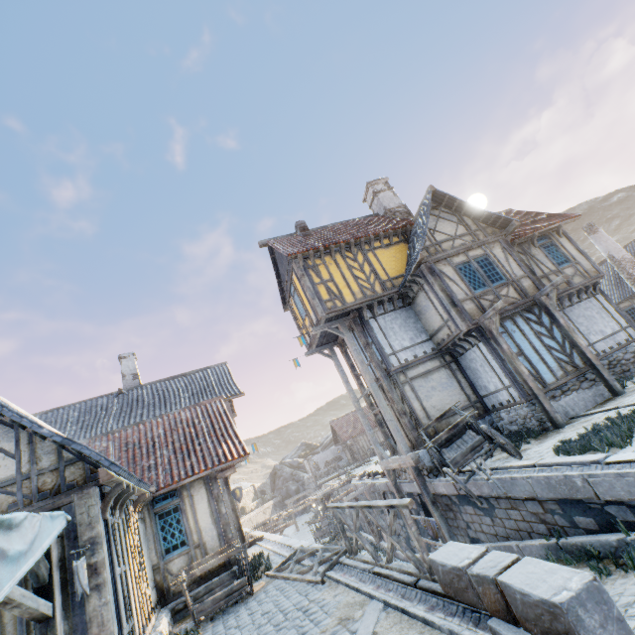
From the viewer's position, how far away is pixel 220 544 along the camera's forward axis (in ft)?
33.4

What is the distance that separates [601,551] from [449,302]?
776 centimetres

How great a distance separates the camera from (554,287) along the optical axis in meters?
11.1

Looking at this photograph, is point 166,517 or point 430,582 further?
point 166,517

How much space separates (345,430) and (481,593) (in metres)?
39.4

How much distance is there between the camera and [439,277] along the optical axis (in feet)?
40.2

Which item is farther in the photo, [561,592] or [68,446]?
[68,446]

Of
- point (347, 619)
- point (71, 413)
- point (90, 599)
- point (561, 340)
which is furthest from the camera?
point (71, 413)

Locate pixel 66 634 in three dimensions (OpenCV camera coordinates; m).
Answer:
(-3.94, 4.98, 4.99)

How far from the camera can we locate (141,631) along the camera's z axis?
21.1 feet

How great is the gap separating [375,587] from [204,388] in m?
15.3

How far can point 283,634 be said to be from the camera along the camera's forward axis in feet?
16.9

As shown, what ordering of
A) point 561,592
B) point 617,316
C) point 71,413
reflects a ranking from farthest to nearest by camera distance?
point 71,413 → point 617,316 → point 561,592

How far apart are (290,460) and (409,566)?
53004 millimetres

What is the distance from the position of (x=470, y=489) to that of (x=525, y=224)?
1323 cm

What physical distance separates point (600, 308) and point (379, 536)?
15.9 m

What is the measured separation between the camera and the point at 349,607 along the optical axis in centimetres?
499

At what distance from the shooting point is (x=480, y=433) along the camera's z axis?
362 inches

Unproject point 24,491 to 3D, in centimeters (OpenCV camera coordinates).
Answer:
(-543, 322, 588)

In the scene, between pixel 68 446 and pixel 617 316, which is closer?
pixel 68 446

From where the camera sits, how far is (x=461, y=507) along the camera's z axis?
9977mm

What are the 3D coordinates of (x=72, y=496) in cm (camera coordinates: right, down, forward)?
(-447, 327, 580)

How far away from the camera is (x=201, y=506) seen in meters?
10.5
